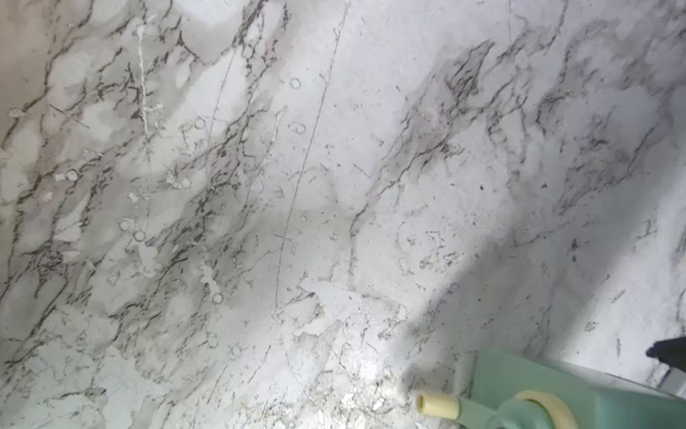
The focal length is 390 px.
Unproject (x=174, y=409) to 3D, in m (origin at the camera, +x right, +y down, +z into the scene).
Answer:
(-0.081, 0.087, 0.170)

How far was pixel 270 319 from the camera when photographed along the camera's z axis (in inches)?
7.33

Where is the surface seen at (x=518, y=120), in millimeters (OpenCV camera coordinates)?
(98, -49, 235)

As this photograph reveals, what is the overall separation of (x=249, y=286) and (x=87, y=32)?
0.13 metres

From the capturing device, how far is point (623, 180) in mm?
252

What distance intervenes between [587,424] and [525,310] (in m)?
0.09

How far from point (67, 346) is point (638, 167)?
328 millimetres

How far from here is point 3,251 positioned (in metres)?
0.15

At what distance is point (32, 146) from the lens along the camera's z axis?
16.2 cm

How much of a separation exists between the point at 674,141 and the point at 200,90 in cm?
28.5

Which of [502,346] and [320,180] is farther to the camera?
[502,346]

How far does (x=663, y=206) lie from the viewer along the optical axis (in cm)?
25.9

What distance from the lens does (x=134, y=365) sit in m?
0.17

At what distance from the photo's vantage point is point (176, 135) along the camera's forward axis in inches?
7.11

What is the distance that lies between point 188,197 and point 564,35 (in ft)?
0.76

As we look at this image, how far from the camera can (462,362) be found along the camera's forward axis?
0.21 m

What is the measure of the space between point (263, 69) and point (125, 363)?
0.489 ft

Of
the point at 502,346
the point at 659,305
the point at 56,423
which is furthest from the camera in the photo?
the point at 659,305

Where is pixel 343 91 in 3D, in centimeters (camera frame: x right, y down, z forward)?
(-0.1, -5.9, 20.7)

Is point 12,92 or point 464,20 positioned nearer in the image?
point 12,92

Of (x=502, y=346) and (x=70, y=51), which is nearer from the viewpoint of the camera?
(x=70, y=51)

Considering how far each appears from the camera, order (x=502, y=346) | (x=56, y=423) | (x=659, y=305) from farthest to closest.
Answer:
(x=659, y=305), (x=502, y=346), (x=56, y=423)

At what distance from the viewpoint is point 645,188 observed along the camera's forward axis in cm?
25.7
